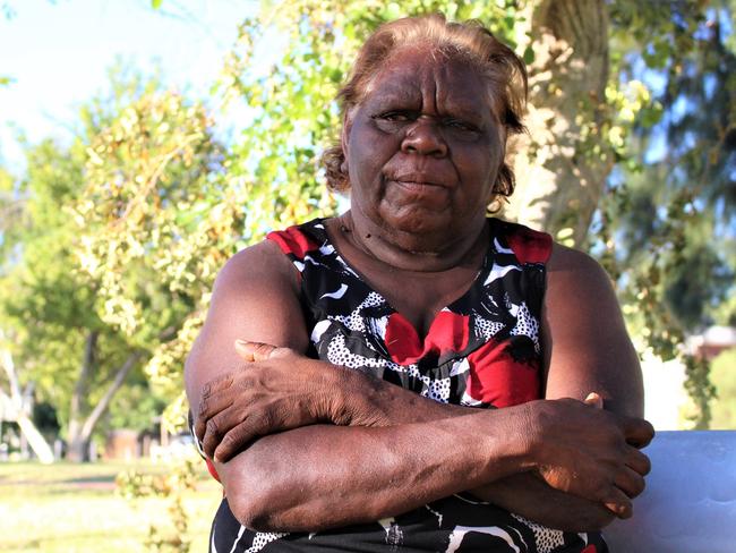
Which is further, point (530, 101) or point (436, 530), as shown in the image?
point (530, 101)

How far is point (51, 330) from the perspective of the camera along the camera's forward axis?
32.8 m

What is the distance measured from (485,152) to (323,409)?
2.20 ft

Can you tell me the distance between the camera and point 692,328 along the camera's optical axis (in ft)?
36.4

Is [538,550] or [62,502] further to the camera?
[62,502]

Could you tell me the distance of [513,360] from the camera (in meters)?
2.07

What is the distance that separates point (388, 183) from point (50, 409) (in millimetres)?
54009

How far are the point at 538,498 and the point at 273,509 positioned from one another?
1.50 feet

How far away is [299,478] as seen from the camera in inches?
71.0

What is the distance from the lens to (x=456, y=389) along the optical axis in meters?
2.02

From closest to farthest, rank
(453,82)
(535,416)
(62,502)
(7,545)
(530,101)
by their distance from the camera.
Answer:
(535,416)
(453,82)
(530,101)
(7,545)
(62,502)

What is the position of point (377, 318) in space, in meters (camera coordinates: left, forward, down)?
(-0.02, 2.11, 0.08)

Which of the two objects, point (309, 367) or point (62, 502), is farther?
point (62, 502)

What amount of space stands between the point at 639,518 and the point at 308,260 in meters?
0.84

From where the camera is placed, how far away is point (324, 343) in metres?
2.06

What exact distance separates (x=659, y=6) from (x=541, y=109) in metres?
1.98

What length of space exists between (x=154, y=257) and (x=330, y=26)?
1715 mm

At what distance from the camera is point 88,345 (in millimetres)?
33906

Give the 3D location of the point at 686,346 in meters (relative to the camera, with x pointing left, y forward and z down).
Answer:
(-1.99, 6.73, 0.43)

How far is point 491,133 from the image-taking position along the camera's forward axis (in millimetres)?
2244

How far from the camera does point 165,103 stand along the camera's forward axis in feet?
19.2

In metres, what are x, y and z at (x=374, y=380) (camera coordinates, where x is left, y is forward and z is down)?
(-0.01, 1.89, 0.18)

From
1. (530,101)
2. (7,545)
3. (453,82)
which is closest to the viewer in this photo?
(453,82)
